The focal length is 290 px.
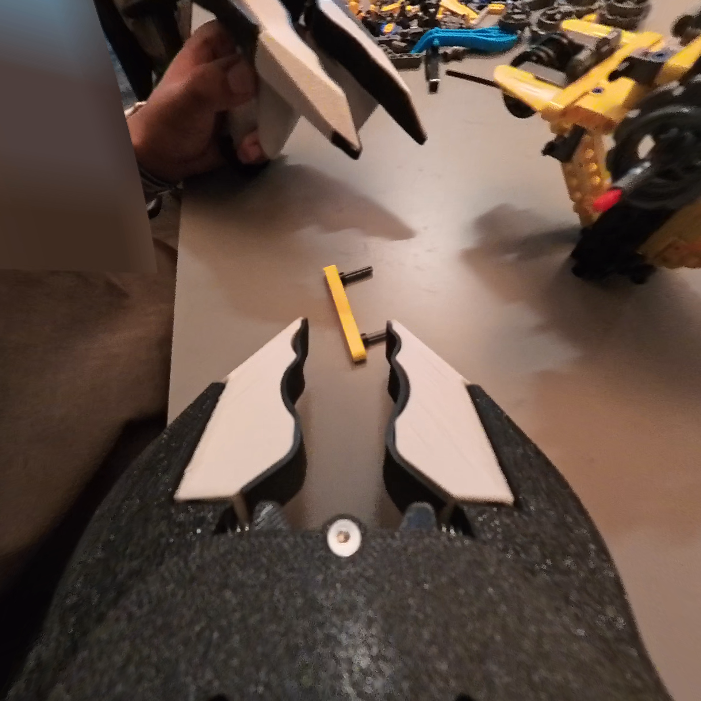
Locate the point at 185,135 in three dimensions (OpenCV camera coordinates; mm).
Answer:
(-118, -154, 211)

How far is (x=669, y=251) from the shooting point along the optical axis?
0.157m

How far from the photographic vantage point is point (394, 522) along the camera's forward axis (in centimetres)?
14.0

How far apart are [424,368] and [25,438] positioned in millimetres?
190

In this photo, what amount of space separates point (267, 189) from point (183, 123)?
0.067 meters

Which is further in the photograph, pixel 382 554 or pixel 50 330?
pixel 50 330

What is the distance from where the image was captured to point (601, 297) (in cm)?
17.2

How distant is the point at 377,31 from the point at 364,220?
0.848ft

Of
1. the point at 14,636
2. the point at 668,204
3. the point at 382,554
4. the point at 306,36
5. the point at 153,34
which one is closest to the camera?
the point at 382,554

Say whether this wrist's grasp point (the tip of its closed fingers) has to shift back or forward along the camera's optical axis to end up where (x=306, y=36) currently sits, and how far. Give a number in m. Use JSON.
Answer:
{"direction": "forward", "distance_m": 0.028}

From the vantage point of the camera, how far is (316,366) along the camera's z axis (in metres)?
0.178

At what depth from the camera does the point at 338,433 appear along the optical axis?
161mm

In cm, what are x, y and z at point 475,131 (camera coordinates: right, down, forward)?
(10.3, -18.1, 24.3)

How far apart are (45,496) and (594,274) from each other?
0.318 meters

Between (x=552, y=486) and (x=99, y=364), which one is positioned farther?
(x=99, y=364)

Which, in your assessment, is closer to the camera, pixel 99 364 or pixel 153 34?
pixel 99 364

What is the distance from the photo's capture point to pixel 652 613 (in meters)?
0.117

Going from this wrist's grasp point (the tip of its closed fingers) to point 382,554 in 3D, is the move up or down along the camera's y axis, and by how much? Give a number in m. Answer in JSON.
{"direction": "down", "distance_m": 0.049}

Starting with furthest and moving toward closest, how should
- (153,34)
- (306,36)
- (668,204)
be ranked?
(153,34) → (306,36) → (668,204)

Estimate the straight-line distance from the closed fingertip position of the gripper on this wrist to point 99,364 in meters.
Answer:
0.155

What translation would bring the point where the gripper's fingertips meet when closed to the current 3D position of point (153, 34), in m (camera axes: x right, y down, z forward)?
(-0.526, -0.830, 0.633)

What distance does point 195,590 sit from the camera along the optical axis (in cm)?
4.5

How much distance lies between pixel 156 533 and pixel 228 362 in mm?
140

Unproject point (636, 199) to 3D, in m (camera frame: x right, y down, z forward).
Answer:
(0.113, -0.059, 0.116)

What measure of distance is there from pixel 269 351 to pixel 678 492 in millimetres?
188

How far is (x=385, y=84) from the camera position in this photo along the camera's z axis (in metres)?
0.174

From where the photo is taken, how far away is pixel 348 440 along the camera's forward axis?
15.9 cm
